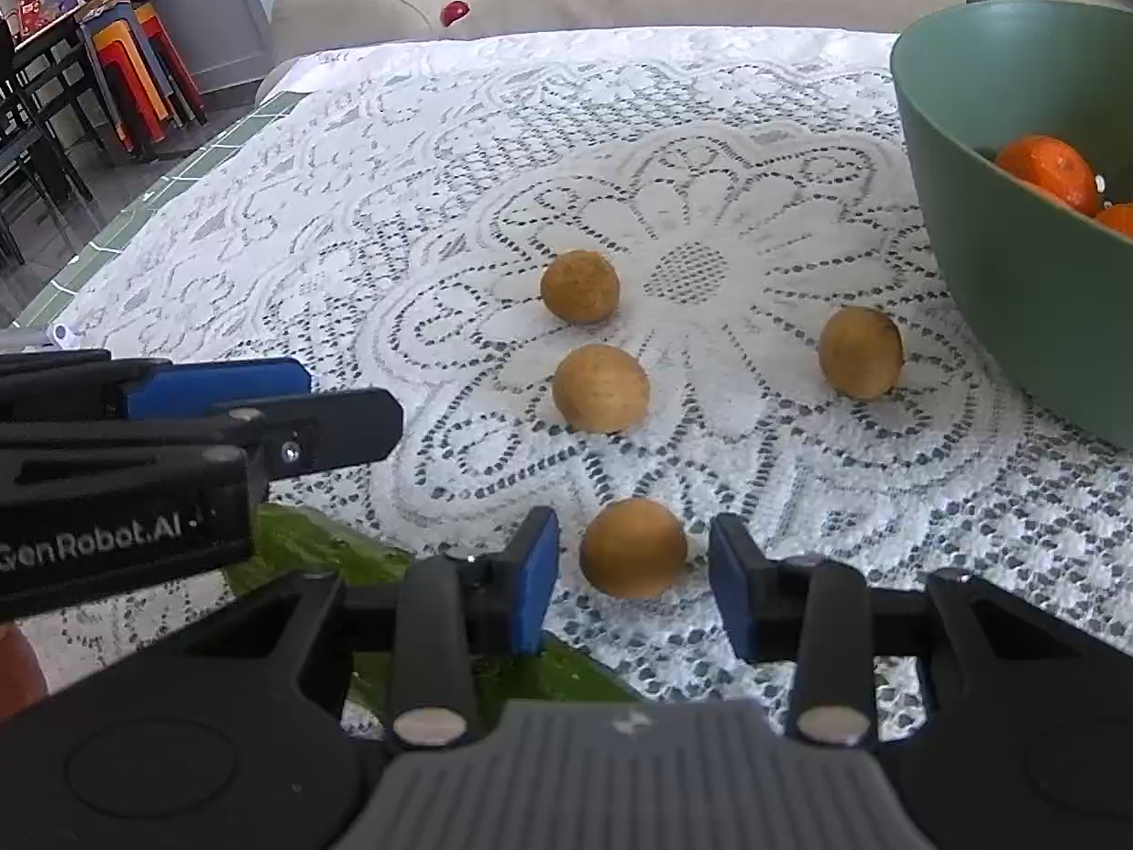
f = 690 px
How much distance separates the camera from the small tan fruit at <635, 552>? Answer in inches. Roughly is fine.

approximately 6 inches

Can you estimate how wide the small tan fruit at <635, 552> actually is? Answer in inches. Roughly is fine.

approximately 1 inch

